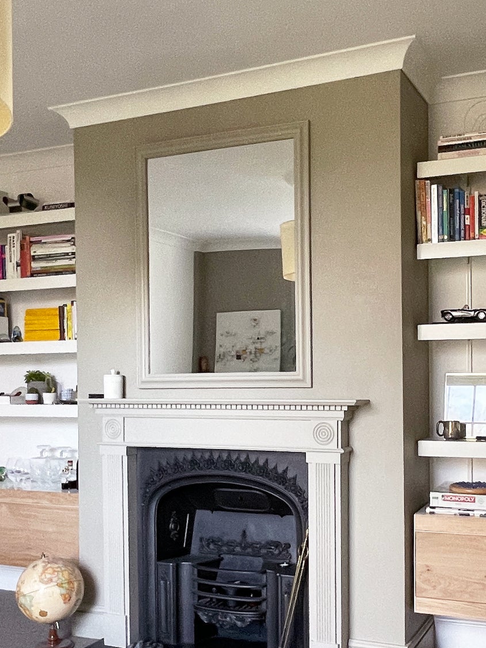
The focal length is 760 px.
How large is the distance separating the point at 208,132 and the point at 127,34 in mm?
598

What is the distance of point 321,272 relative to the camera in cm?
328

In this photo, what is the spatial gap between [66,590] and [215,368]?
1.24 m

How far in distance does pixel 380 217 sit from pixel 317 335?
55 centimetres

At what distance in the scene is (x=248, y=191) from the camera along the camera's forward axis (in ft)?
11.3

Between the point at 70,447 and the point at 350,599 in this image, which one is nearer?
the point at 350,599

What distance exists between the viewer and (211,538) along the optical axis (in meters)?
3.63

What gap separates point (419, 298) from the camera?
3.31 metres

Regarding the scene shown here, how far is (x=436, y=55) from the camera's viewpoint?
3257 mm

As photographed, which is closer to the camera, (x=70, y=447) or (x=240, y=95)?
(x=240, y=95)

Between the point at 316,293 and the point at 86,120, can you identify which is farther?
the point at 86,120

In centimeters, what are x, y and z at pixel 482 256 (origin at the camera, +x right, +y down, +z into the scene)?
(106, -29, 335)

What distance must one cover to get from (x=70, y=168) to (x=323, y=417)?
232 cm

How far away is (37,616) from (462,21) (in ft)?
10.1

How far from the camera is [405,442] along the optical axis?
3087mm

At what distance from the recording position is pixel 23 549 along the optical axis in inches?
158

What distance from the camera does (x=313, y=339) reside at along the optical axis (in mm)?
3279

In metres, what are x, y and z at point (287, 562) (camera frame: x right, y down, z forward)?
(0.20, 1.07, 3.34)

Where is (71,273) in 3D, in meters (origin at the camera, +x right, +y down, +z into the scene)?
(-0.91, -0.26, 4.20)

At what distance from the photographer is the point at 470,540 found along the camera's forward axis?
2931 mm

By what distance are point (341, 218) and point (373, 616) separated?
1674 millimetres
